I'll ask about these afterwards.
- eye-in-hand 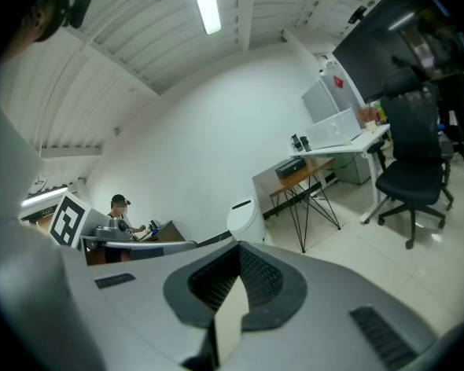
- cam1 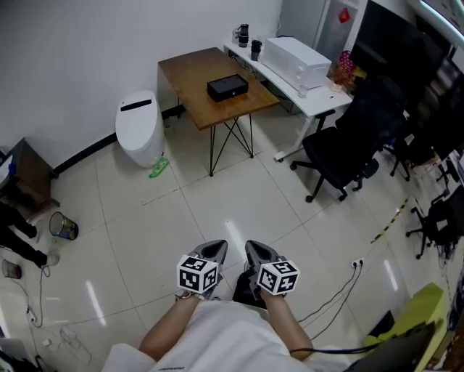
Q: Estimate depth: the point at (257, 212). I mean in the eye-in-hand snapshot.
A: 1.42 meters
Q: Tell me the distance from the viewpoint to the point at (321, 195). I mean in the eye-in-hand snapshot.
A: 1.53 meters
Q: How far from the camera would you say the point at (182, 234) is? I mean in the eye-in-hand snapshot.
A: 2.01 meters
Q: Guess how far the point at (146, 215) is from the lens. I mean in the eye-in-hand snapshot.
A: 1.99 meters
